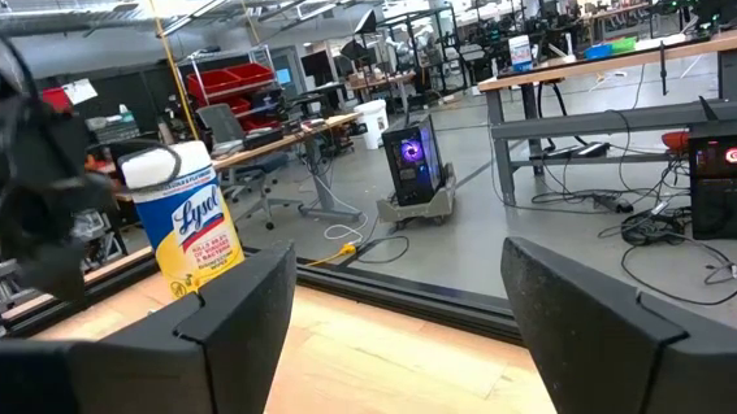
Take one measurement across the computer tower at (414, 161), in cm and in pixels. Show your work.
Real size ≈ 47.9 cm
Edge pixels: (406, 127), (424, 203)
Size in pixels = √((424 - 406)² + (203 - 127)²) = 78 px
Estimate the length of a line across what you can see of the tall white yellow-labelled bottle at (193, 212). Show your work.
Real size ≈ 9.8 cm
Edge pixels: (146, 230), (223, 201)
Size in pixels = √((223 - 146)² + (230 - 201)²) = 82 px
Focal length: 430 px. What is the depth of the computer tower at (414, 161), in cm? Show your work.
Depth = focal length × real size / size in pixels = 430 × 47.9 / 78 = 264.1 cm
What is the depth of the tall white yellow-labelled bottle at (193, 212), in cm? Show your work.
Depth = focal length × real size / size in pixels = 430 × 9.8 / 82 = 51.4 cm
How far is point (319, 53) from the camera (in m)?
4.682
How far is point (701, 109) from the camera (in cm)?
179.9
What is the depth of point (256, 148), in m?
2.554
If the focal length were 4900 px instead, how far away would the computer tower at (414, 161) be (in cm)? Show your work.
Depth = focal length × real size / size in pixels = 4900 × 47.9 / 78 = 3009.1 cm
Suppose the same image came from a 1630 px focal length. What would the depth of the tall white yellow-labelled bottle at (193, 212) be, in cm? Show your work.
Depth = focal length × real size / size in pixels = 1630 × 9.8 / 82 = 194.8 cm
